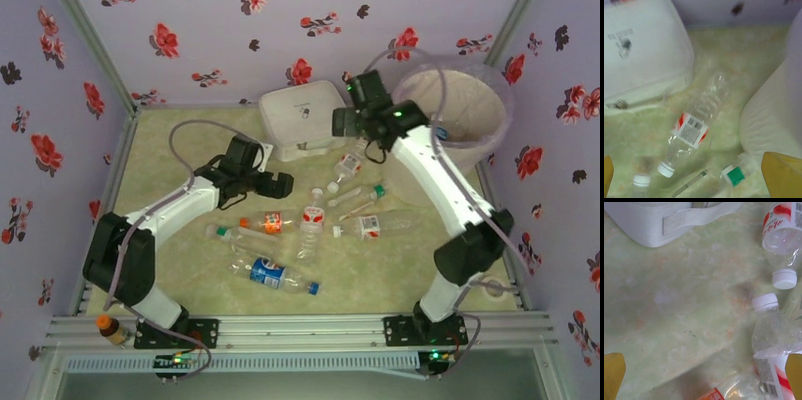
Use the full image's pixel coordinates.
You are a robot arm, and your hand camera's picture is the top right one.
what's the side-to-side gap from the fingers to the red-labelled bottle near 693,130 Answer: 1.6cm right, approximately.
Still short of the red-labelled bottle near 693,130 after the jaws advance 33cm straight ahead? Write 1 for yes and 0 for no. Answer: 0
